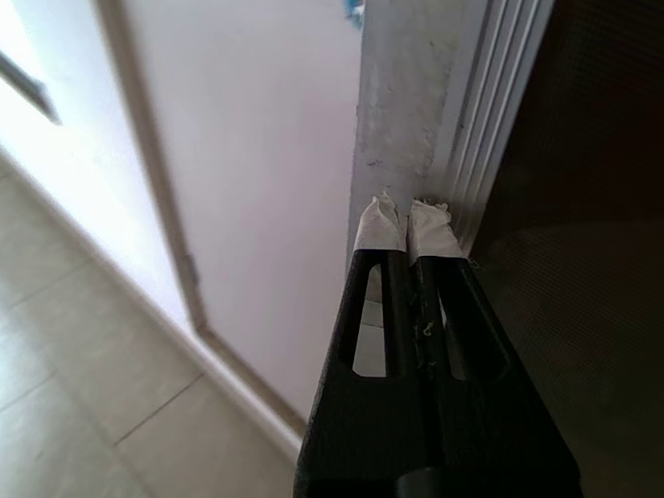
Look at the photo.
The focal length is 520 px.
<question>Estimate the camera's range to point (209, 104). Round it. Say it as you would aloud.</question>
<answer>Sixty-six centimetres.</answer>
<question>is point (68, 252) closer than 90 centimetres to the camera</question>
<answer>No.</answer>
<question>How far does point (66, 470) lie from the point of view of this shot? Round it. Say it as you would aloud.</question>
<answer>One hundred thirty-five centimetres.</answer>
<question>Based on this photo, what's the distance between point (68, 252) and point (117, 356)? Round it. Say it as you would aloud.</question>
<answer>Forty-six centimetres.</answer>
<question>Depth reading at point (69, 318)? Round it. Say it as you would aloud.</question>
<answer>One hundred sixty-two centimetres.</answer>
